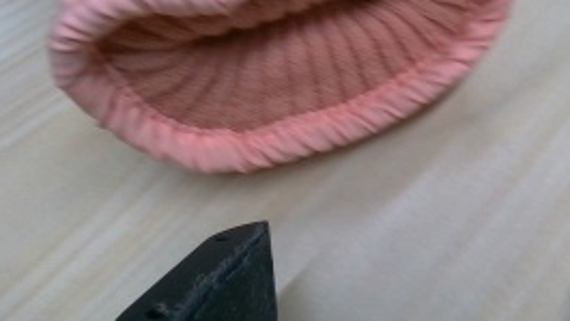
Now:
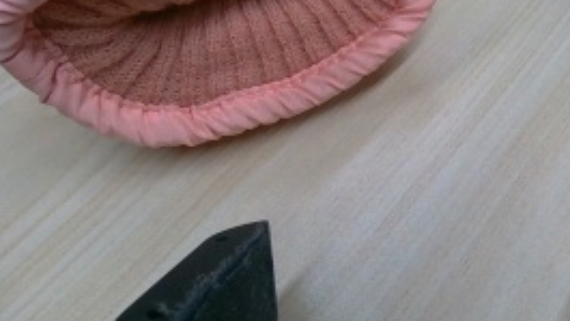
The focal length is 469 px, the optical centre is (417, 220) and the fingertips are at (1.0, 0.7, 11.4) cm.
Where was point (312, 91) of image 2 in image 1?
[369, 118]
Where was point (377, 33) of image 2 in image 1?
[438, 60]
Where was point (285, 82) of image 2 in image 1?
[341, 109]
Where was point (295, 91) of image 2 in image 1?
[351, 118]
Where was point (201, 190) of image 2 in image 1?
[249, 216]
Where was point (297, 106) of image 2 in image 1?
[353, 133]
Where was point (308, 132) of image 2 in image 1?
[361, 159]
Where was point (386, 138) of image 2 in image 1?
[439, 167]
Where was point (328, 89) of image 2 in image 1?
[385, 117]
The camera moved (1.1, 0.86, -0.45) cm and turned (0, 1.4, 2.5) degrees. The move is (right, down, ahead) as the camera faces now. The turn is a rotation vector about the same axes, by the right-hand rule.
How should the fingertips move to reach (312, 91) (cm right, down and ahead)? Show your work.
Match in image 1: (369, 118)
Lens distortion: small
With the camera's turn undone = (369, 118) rotated by (0, -1.4, -2.5) degrees = (353, 120)
Shift in x = 353 − 312 = 41 px
Pixels from centre = 353 − 417 = -64 px
Depth = (focal length × move right − pixels from centre × move ahead) ÷ shift = (469 × 1.1 − (-64) × (-0.45)) ÷ 41 = (515.9 − 28.8) ÷ 41 = 487.1 ÷ 41 = 11.9 cm
Right of the camera = (x − centre x) × depth ÷ focal length = (312 − 417) × 11.9 ÷ 469 = -2.7 cm
Down from the camera = (y − centre y) × depth ÷ focal length = (91 − 220) × 11.9 ÷ 469 = -3.3 cm
From the fingertips = (right, down, depth) − fingertips = (-2.7, -3.3, 11.9) − (1.0, 0.7, 11.4) = (-3.7, -4.0, 0.5) cm
Would closing now pinch that exact spot? no
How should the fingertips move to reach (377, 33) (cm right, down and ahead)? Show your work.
Match in image 1: (438, 60)
Lens distortion: small
With the camera's turn undone = (438, 60) rotated by (0, -1.4, -2.5) degrees = (420, 60)
Shift in x = 420 − 377 = 43 px
Pixels from centre = 420 − 417 = 3 px
Depth = (focal length × move right − pixels from centre × move ahead) ÷ shift = (469 × 1.1 − 3 × (-0.45)) ÷ 43 = (515.9 − (-1.35)) ÷ 43 = 517.25 ÷ 43 = 12.0 cm
Right of the camera = (x − centre x) × depth ÷ focal length = (377 − 417) × 12.0 ÷ 469 = -1.0 cm
Down from the camera = (y − centre y) × depth ÷ focal length = (33 − 220) × 12.0 ÷ 469 = -4.8 cm
From the fingertips = (right, down, depth) − fingertips = (-1.0, -4.8, 12.0) − (1.0, 0.7, 11.4) = (-2.0, -5.5, 0.6) cm
Would closing now pinch that exact spot? no
